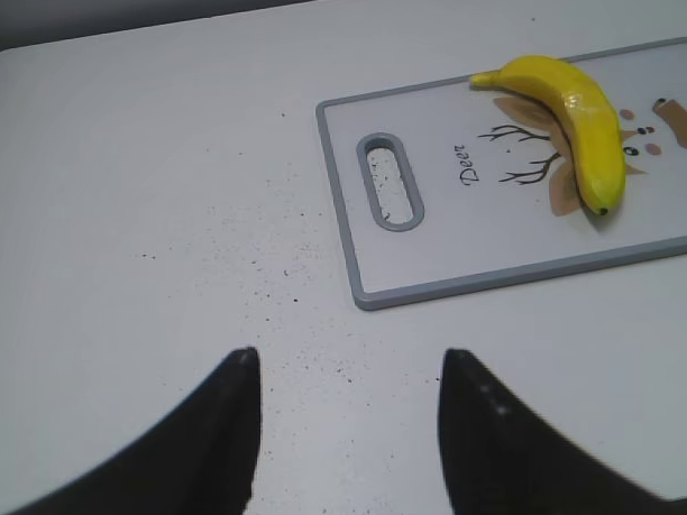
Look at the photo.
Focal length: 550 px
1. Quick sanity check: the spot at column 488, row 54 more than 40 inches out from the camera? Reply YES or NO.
NO
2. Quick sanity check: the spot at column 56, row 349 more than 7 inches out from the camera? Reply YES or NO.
YES
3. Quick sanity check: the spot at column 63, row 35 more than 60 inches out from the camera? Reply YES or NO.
NO
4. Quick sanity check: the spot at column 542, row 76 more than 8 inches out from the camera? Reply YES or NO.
YES
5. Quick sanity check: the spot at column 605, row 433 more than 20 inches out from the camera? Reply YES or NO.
NO
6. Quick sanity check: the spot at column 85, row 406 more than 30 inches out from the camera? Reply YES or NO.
NO
